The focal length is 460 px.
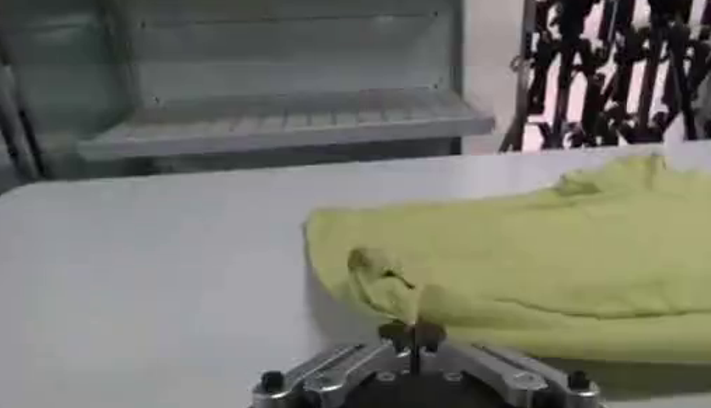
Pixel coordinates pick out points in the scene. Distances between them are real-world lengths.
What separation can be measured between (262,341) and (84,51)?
1.078 meters

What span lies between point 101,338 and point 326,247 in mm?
162

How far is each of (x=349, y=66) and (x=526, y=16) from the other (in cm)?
55.7

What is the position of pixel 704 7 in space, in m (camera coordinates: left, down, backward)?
(-1.045, -0.588, -1.330)

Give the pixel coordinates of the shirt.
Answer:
(592,257)

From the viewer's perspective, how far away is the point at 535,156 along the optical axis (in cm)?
59.1

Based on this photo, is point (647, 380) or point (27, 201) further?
point (27, 201)

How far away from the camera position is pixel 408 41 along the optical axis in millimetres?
1314

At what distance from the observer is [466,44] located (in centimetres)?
131.6

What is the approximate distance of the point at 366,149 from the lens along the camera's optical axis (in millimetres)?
1363

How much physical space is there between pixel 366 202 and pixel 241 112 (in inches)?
31.59

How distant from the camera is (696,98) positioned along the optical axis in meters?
1.379

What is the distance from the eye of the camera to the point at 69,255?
1.329ft

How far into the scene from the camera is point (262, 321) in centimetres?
30.4

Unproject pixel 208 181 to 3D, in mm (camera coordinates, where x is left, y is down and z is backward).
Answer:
(173, -26, -558)

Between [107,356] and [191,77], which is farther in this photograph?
[191,77]

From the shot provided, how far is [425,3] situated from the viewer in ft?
4.202

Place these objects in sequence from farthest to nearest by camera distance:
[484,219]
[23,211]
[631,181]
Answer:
[23,211], [631,181], [484,219]
